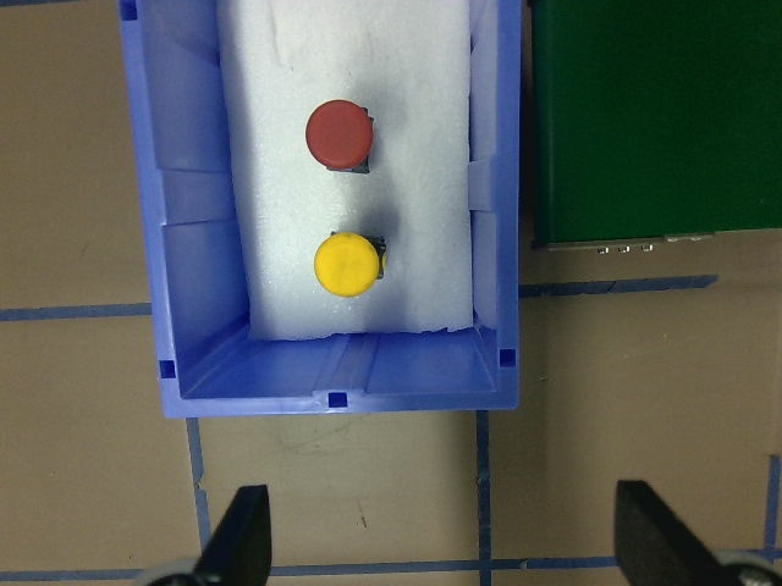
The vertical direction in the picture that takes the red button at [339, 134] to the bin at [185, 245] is down.
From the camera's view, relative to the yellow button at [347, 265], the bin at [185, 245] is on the left.
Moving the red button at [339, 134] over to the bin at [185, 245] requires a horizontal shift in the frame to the left.
